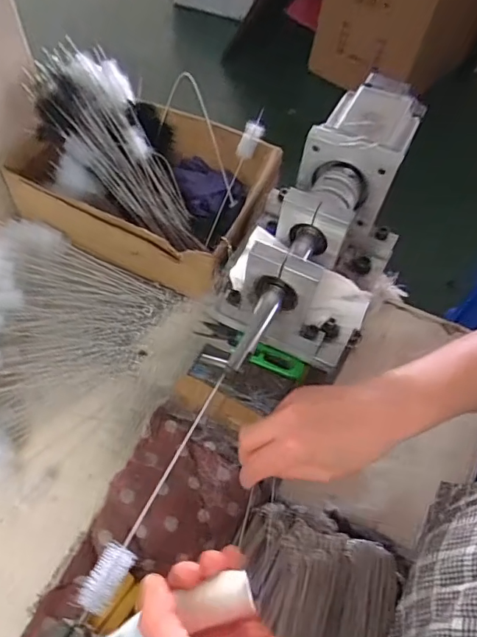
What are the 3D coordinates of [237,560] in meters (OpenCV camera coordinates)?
(-0.001, 0.146, 0.275)

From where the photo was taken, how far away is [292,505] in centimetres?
44.4

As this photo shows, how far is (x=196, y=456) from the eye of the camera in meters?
0.42

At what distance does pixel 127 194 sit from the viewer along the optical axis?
0.57m

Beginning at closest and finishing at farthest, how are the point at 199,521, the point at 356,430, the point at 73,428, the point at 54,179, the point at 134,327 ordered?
the point at 356,430 → the point at 199,521 → the point at 73,428 → the point at 134,327 → the point at 54,179

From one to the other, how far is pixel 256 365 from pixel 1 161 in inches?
14.85

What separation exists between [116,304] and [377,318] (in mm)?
304

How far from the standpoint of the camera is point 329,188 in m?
0.48

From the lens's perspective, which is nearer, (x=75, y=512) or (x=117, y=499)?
(x=117, y=499)

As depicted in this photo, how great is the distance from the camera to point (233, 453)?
0.42 m

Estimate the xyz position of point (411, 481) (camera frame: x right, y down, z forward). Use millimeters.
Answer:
(169, 162, 479)

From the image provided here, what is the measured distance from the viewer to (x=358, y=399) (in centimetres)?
35.9

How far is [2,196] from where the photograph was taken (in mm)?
572

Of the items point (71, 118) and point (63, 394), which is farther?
point (71, 118)

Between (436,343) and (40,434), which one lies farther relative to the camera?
(436,343)

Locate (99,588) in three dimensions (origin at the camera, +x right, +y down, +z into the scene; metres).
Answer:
(-0.086, 0.168, 0.273)

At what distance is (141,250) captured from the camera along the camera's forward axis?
0.54 meters

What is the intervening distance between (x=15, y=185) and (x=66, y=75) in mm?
135

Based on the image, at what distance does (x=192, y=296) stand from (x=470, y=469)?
344mm

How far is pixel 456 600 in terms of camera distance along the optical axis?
27.1cm

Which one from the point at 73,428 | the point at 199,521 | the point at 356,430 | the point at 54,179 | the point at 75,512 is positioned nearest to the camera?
the point at 356,430

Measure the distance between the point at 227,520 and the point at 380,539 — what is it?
5.88 inches

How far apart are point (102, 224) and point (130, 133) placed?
0.425ft
